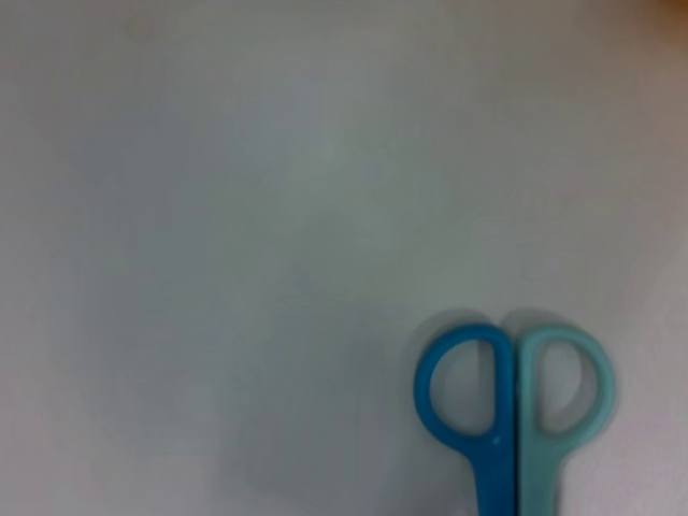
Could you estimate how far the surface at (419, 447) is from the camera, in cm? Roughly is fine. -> The surface at (419, 447) sits about 18 centimeters away.
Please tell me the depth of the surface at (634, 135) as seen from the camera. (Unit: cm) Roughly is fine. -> 18 centimeters.
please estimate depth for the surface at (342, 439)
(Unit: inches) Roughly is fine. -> Around 7 inches.
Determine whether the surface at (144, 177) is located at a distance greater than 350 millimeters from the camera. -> nope
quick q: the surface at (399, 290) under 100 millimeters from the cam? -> nope
